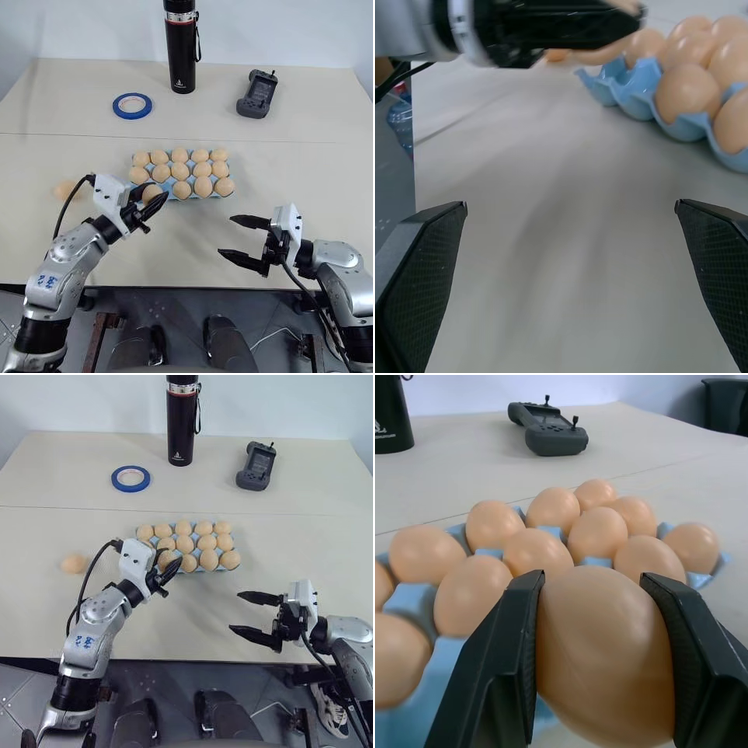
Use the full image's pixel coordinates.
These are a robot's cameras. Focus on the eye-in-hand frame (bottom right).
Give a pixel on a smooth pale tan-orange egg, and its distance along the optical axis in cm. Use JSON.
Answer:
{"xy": [603, 655], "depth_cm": 7.0}

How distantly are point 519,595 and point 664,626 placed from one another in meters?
0.038

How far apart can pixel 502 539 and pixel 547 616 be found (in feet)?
0.438

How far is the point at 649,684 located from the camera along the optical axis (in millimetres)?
68

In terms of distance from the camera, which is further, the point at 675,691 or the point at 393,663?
the point at 393,663

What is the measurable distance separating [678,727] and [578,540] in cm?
15.0

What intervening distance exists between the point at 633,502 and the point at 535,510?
0.257 ft

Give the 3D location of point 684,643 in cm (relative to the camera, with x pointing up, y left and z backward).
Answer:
(-1.8, -2.7, -6.6)

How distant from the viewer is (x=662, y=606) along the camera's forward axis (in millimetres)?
81

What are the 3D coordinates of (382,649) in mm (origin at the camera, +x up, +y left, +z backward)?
(-36, 73, -126)

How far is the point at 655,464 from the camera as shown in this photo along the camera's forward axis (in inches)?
17.53

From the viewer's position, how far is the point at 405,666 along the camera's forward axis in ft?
0.425

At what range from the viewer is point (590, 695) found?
0.226 feet

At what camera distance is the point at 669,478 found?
16.18 inches

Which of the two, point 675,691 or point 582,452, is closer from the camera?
point 675,691

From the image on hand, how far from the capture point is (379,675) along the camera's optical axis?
124 mm

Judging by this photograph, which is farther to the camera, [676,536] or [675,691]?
[676,536]

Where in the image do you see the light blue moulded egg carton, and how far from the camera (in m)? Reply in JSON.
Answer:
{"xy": [410, 600], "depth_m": 0.156}

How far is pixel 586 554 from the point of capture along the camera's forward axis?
0.665 ft
